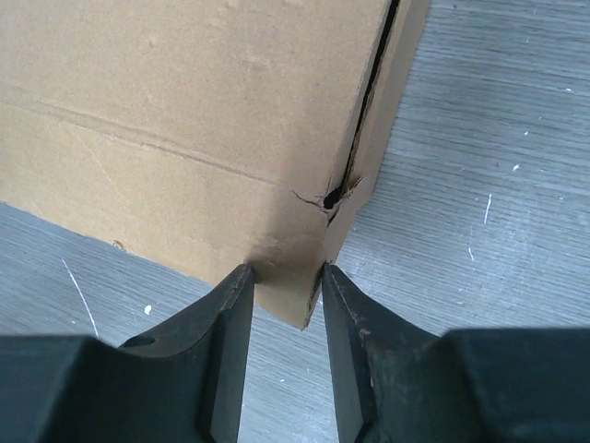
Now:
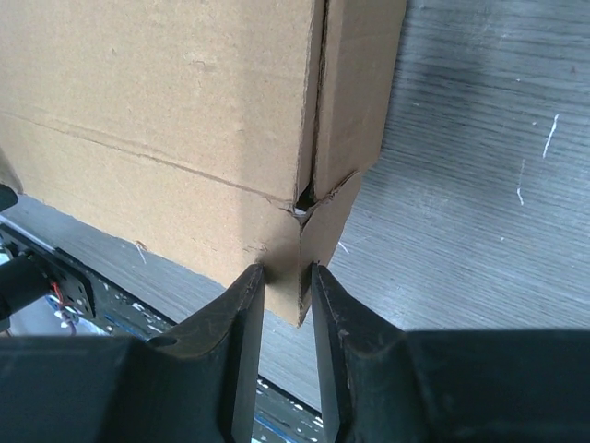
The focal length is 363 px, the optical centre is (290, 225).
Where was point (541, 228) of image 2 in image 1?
[488, 279]
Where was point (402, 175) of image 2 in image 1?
[379, 239]
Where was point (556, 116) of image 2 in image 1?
[490, 195]
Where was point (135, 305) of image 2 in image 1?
hidden
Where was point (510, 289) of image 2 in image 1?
hidden
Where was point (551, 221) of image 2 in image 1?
[495, 273]
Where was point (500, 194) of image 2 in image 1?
[456, 252]
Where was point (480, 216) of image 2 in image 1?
[442, 271]
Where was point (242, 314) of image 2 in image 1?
on the gripper
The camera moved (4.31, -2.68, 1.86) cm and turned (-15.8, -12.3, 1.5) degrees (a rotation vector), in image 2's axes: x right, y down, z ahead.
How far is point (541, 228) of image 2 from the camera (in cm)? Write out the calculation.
Same point in image 1: (488, 279)
Lens distortion: small
With the camera's turn undone = (488, 279) rotated by (15.8, 12.3, -1.5) degrees = (605, 171)
Parallax in x = 605 - 541 = 64 px
Pixels from centre = 605 - 290 = 315 px
Depth = (focal length × move right - pixels from centre × move ahead) / parallax = (363 × 4.31 - 315 × 1.86) / 64 = (1564.53 - 585.9) / 64 = 978.63 / 64 = 15.3 cm
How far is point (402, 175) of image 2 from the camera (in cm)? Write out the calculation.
Same point in image 1: (379, 239)
Lens distortion: small
With the camera's turn undone = (379, 239) rotated by (15.8, 12.3, -1.5) degrees = (471, 130)
Parallax in x = 471 - 402 = 69 px
Pixels from centre = 471 - 290 = 181 px
Depth = (focal length × move right - pixels from centre × move ahead) / parallax = (363 × 4.31 - 181 × 1.86) / 69 = (1564.53 - 336.66) / 69 = 1227.87 / 69 = 17.8 cm
